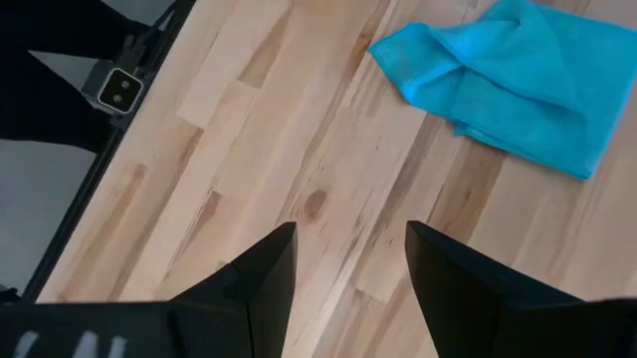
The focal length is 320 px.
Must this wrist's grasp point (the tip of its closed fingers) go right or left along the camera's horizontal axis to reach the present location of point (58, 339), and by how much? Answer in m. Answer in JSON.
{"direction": "left", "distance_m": 0.040}

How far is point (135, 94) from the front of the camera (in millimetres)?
377

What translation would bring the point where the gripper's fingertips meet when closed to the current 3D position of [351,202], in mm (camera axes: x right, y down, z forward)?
(17, 5, 225)

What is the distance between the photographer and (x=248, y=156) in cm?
36.0

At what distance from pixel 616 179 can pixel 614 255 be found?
0.069 meters

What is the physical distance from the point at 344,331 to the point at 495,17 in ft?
1.129

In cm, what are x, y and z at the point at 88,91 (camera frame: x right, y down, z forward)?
(-25.4, -9.4, 34.3)

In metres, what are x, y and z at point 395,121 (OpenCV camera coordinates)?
(0.074, -0.060, 0.338)

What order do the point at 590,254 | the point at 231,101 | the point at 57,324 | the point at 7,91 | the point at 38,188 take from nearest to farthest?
the point at 57,324 < the point at 590,254 < the point at 231,101 < the point at 7,91 < the point at 38,188

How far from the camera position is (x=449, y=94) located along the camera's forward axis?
12.82 inches

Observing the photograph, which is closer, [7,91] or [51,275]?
[51,275]

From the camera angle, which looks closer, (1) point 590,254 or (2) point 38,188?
(1) point 590,254

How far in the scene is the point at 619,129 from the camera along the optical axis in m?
0.302

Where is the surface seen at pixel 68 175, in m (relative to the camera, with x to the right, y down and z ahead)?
(-1.015, -0.015, 1.261)

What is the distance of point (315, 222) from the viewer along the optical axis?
33.8 centimetres

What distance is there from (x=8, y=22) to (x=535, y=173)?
2.557 feet

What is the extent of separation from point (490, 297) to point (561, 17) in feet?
1.197

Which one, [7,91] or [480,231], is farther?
[7,91]

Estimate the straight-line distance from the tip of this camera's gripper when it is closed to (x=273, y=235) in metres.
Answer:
0.030

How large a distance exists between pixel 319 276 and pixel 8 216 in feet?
5.217

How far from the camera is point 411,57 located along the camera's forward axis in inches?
13.28

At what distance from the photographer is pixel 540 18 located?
0.982 ft

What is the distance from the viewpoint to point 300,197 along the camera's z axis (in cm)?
34.4

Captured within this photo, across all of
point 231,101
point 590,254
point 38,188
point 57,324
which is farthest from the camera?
point 38,188

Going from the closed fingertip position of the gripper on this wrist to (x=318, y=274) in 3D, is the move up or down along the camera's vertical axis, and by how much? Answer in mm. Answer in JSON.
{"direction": "down", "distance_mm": 79}

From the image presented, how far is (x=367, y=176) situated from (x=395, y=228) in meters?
0.059

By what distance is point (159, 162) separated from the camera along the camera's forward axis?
14.87 inches
